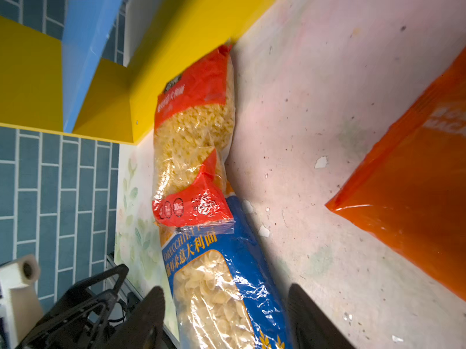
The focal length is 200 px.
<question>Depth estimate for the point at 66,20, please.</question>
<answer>14.2 inches</answer>
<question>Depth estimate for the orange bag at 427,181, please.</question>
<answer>4.6 inches</answer>
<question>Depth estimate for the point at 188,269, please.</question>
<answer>9.7 inches</answer>
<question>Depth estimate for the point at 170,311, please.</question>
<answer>13.9 inches</answer>
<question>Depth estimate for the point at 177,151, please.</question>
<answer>10.1 inches</answer>
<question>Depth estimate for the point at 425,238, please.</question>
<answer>4.6 inches</answer>
